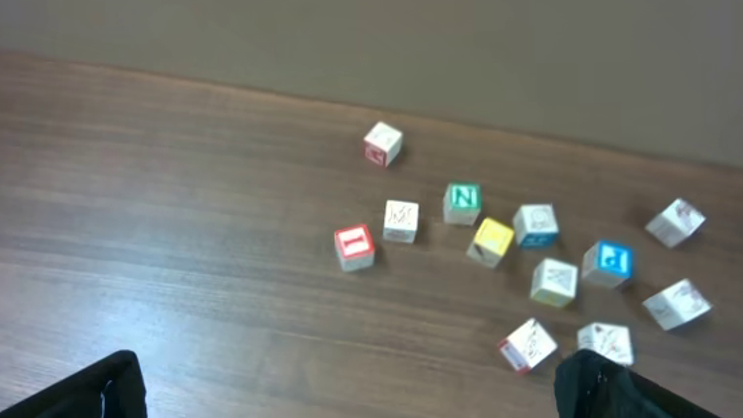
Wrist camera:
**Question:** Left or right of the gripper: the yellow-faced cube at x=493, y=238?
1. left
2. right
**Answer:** 2

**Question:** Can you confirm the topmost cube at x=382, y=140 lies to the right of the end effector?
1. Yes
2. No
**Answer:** 1

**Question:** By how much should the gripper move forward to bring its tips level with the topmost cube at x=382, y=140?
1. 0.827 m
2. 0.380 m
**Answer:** 2

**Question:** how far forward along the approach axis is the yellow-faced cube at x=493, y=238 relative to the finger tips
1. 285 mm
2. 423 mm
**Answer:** 1

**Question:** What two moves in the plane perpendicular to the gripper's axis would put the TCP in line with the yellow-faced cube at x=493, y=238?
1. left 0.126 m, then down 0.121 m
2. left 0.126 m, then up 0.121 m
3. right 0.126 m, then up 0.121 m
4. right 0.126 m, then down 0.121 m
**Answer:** 4

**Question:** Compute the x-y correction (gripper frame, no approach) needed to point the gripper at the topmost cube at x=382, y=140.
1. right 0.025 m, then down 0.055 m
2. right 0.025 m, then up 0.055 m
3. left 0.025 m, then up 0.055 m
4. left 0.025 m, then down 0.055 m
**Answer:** 1

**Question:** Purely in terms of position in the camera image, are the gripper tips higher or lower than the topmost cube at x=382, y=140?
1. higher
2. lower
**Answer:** 2

